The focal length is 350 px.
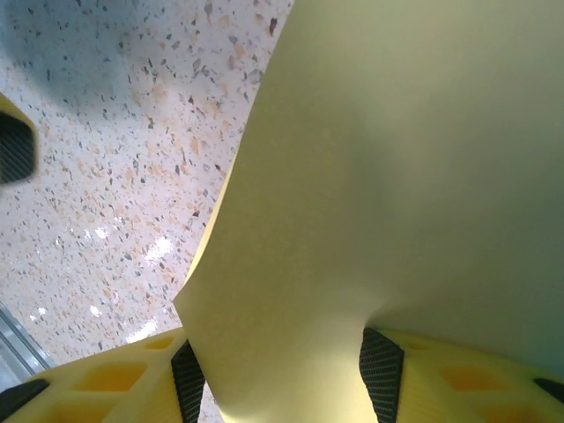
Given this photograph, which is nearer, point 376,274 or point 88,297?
point 376,274

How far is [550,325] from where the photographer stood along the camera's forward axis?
0.223ft

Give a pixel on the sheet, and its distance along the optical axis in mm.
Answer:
[388, 176], 75 mm

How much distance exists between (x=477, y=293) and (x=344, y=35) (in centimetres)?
6.2

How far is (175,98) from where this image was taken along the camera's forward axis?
102mm

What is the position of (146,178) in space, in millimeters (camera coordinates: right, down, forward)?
(-48, -13, 120)

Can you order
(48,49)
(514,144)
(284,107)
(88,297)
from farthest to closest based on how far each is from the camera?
1. (88,297)
2. (48,49)
3. (284,107)
4. (514,144)

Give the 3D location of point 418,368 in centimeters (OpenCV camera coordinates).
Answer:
(2.6, 2.9, 6.6)

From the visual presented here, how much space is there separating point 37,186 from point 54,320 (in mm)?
88

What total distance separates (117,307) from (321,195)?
124mm

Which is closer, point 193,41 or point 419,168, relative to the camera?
point 419,168

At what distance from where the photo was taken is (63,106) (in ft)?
0.439

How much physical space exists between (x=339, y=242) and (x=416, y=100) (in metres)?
0.035

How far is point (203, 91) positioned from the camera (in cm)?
9.6

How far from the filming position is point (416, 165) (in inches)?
2.82

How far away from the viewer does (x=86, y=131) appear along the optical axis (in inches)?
5.13

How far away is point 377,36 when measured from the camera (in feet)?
0.226

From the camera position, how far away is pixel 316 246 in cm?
8.4
